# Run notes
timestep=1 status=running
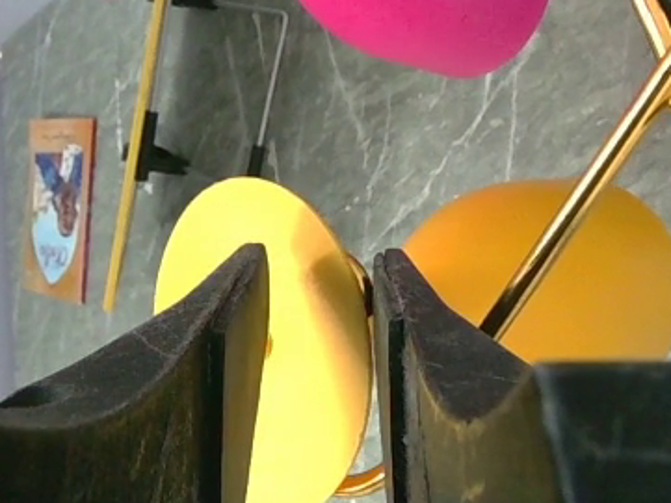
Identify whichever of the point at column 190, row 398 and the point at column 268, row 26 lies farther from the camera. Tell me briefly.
The point at column 268, row 26 is further away.
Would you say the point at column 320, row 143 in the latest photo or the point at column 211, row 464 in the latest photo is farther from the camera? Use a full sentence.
The point at column 320, row 143 in the latest photo, it's more distant.
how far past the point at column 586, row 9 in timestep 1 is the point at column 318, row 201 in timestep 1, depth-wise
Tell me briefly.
5.9 inches.
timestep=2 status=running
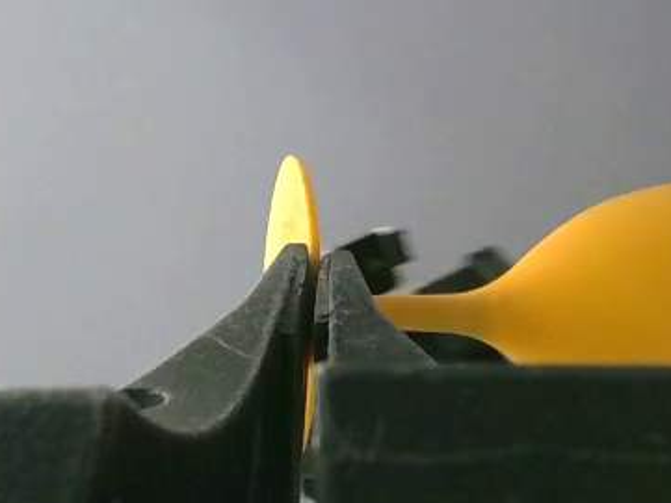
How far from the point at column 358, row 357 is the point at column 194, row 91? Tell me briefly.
Just about 30.2 inches.
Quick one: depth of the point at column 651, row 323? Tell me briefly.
Maybe 6.9 inches.
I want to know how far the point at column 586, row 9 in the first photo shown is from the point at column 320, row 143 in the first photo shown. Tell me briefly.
It's about 8.6 inches.
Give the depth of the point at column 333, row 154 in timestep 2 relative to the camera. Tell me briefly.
I'd estimate 32.5 inches.
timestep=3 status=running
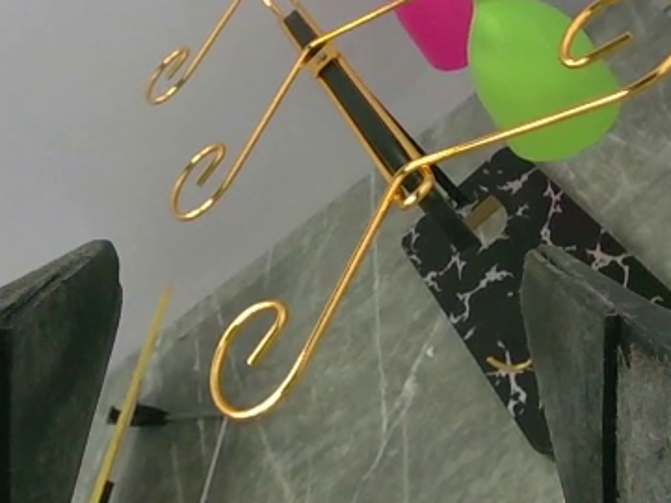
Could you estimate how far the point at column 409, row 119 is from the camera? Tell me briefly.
Close to 30.2 inches.
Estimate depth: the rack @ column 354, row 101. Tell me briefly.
Looks like 14.7 inches.
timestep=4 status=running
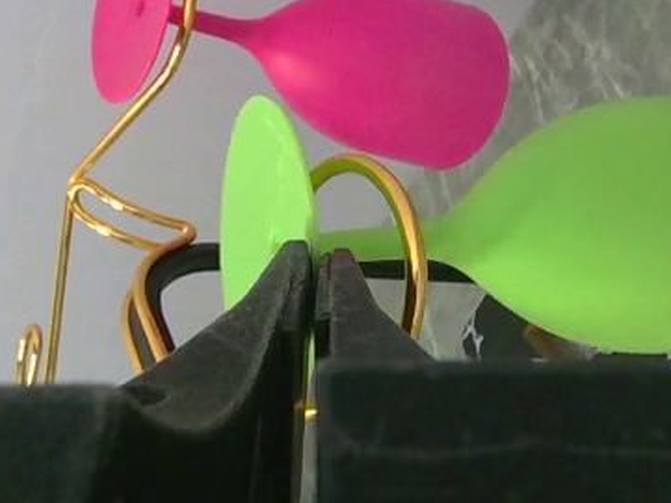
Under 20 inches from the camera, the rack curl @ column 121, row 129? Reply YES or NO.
YES
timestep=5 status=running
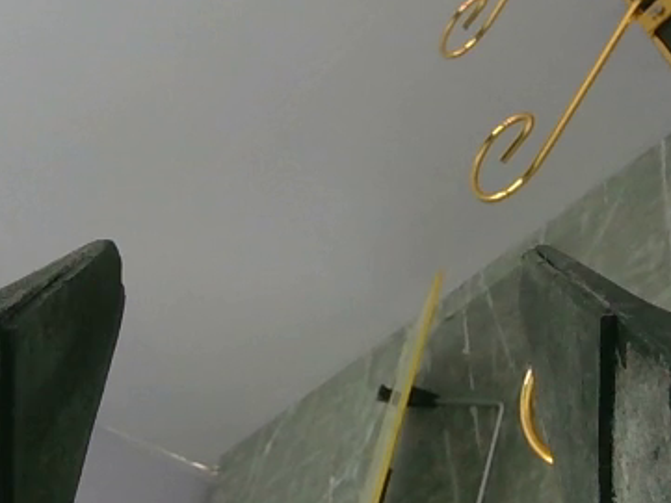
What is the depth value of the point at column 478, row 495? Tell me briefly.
The point at column 478, row 495 sits about 26.3 inches away.
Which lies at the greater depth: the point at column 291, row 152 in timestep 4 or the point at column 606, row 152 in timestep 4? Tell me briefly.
Farther: the point at column 606, row 152 in timestep 4
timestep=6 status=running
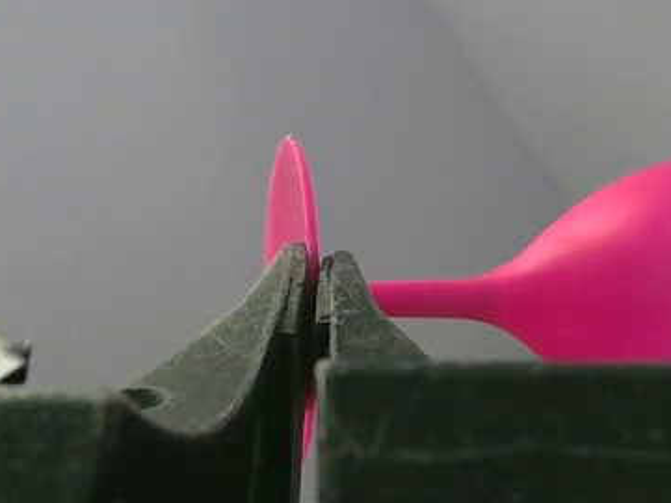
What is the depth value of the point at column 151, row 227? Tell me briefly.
33.1 inches or so.
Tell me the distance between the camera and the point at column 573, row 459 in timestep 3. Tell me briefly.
The depth is 4.8 inches.
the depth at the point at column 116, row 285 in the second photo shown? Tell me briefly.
Close to 33.4 inches.
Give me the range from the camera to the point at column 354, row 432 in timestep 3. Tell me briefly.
It's about 24.9 inches away.
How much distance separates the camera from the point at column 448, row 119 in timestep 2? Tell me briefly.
It's roughly 32.2 inches from the lens.
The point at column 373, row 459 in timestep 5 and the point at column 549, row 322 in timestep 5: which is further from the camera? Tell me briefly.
The point at column 373, row 459 in timestep 5.
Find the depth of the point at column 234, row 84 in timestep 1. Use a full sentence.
The point at column 234, row 84 in timestep 1 sits about 24.0 inches away.
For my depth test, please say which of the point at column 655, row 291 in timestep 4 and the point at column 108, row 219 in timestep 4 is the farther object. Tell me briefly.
The point at column 108, row 219 in timestep 4, by depth.
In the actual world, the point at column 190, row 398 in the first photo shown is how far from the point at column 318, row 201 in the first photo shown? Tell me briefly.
The distance is about 18.3 inches.
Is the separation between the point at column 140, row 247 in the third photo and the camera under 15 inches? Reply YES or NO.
NO
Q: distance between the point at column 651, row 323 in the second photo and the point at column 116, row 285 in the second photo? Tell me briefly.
Somewhere around 29.5 inches.
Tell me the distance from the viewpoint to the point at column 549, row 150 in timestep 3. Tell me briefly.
I'd say 18.3 inches.
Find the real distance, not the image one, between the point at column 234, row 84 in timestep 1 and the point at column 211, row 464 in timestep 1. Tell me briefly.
Somewhere around 21.5 inches.
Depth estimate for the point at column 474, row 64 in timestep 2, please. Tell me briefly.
Roughly 31.8 inches from the viewpoint.
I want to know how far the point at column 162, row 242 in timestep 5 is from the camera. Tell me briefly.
Roughly 32.2 inches.
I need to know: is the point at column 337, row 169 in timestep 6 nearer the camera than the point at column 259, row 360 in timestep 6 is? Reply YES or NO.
NO
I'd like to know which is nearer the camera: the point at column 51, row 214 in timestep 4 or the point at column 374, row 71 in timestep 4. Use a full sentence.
The nearer one is the point at column 374, row 71 in timestep 4.
